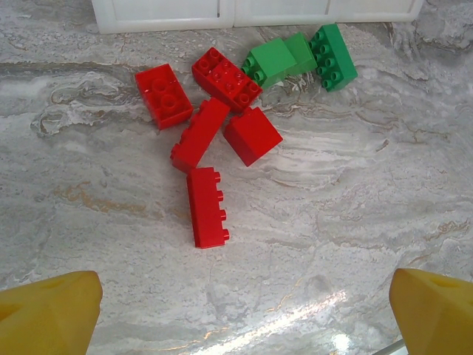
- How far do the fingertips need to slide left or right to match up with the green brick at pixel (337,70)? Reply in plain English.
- With respect to the gripper tips, the lateral displacement of the green brick at pixel (337,70) is 3.8 inches right.
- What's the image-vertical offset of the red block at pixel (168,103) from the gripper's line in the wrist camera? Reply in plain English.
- The up/down offset of the red block at pixel (168,103) from the tool axis, in the end effector's frame, is 0.9 inches up.
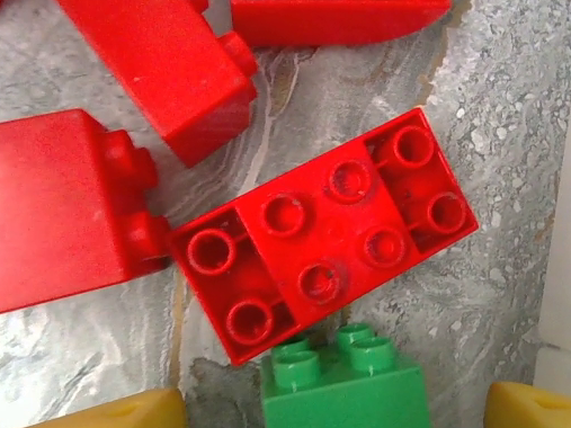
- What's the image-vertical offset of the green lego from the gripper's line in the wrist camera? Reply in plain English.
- The up/down offset of the green lego from the tool axis, in the end effector's frame, is 0.3 inches up.
